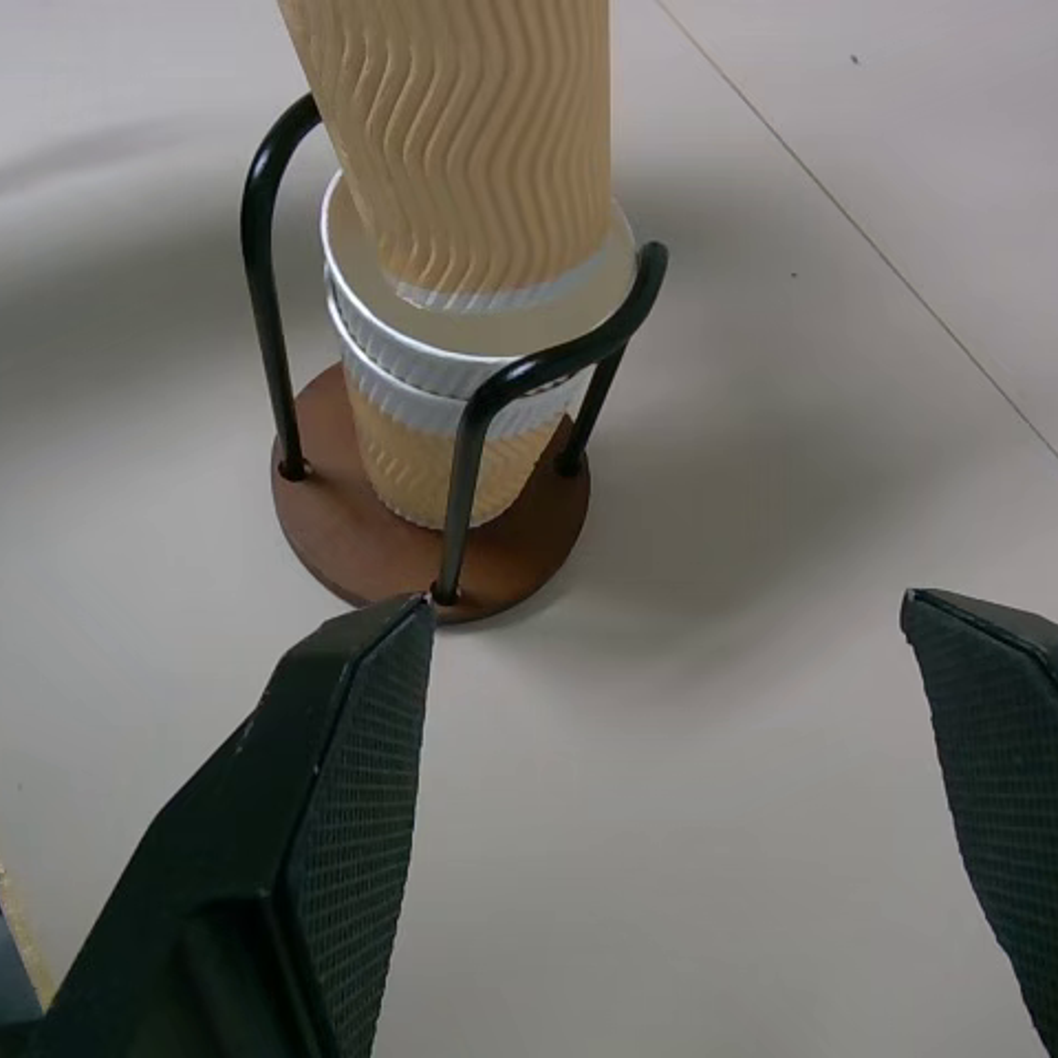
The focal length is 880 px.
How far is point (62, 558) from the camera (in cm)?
26.3
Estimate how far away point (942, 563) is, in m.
0.33
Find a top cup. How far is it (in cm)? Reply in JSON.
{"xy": [463, 111], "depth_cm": 13.9}
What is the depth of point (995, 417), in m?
0.37
